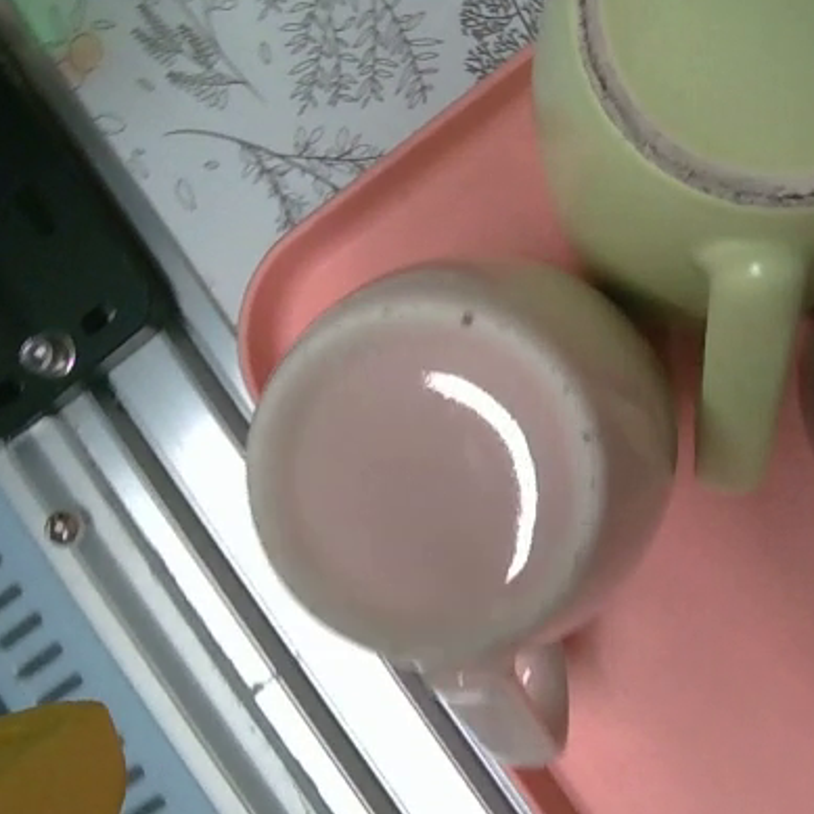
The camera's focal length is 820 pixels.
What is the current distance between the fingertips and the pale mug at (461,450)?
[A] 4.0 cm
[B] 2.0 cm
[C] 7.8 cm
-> A
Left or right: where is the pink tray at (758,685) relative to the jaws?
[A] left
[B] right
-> B
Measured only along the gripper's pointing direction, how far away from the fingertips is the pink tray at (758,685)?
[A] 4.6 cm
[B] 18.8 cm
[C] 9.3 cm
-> C
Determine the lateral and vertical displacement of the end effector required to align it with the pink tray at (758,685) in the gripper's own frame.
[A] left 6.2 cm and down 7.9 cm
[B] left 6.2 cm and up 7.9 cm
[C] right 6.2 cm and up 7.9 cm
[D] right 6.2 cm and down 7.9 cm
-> D
